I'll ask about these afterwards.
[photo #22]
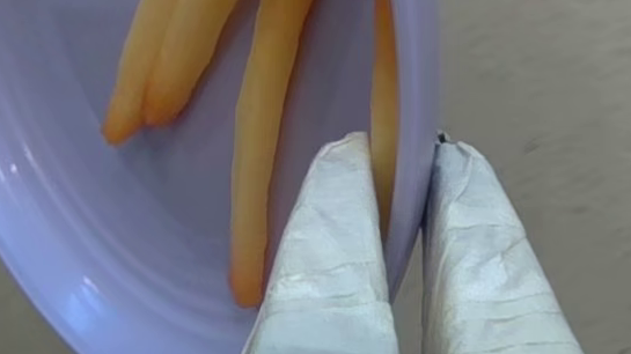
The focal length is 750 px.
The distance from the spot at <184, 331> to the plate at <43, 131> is 76 millimetres.
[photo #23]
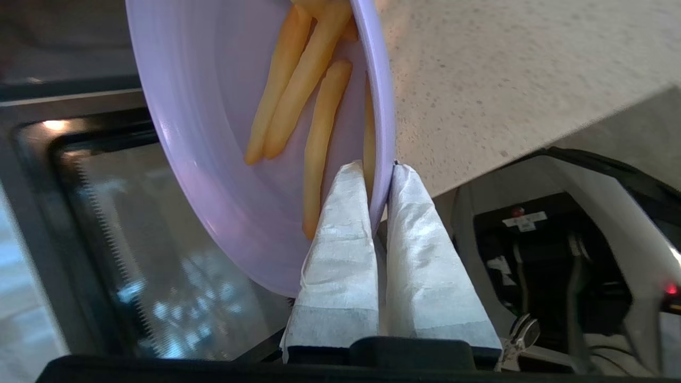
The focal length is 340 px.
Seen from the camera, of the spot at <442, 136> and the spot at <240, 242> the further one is the spot at <442, 136>.
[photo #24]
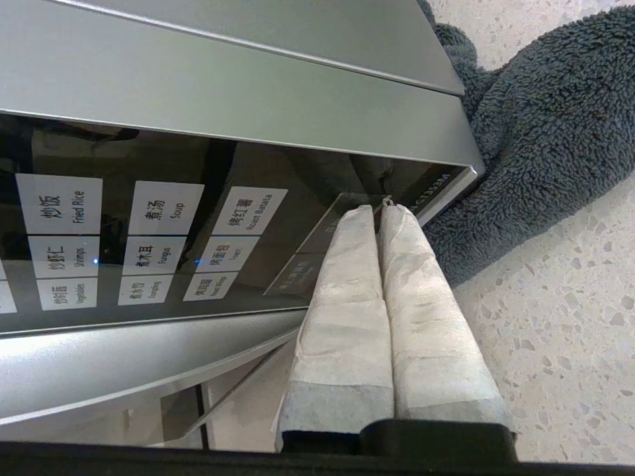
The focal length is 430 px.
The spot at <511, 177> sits 121 millimetres from the camera.
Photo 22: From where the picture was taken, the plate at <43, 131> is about 226 millimetres away.
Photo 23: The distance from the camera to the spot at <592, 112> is 204 millimetres.
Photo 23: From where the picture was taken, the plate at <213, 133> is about 218 millimetres away.
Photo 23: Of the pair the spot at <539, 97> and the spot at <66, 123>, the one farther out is the spot at <66, 123>.
